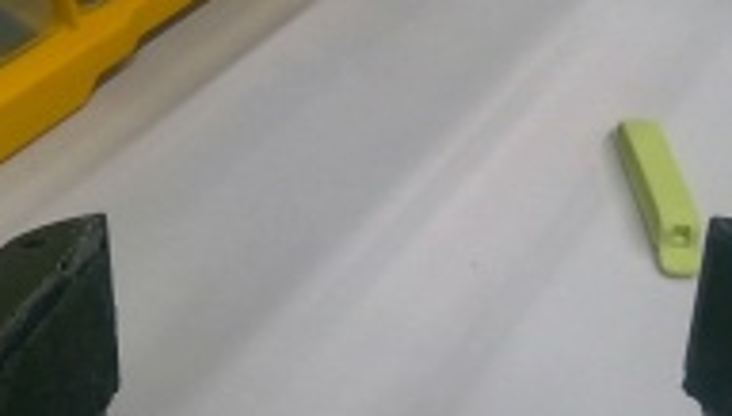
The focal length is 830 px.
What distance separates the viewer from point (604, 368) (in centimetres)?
25.0

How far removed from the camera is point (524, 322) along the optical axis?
25.9 centimetres

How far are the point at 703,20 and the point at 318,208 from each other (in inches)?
7.81

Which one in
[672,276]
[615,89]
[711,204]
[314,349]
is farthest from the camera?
[615,89]

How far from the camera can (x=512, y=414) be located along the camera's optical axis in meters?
0.239

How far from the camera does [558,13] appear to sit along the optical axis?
0.364m

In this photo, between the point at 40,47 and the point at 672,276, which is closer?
the point at 672,276

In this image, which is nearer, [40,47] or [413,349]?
[413,349]

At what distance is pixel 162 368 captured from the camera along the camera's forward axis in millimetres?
242

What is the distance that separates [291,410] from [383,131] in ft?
0.386

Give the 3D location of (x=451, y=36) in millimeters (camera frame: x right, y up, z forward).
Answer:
(36, 72, 350)

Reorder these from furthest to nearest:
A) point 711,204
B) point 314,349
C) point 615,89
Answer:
point 615,89 → point 711,204 → point 314,349

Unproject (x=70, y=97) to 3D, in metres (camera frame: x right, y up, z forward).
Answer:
(-0.110, 0.041, 0.304)

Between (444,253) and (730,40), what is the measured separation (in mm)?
176

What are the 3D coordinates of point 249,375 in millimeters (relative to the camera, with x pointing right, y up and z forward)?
(-34, -49, 242)

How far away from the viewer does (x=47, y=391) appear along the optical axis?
75 mm

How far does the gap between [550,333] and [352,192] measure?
8.3 centimetres

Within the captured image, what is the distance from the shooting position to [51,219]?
27.6cm

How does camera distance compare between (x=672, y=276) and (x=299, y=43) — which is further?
(x=299, y=43)

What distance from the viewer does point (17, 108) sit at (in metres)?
0.287

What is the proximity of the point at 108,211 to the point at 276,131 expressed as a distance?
0.068 metres

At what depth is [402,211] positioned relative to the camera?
0.285 metres

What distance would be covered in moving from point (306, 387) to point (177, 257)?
0.209 ft
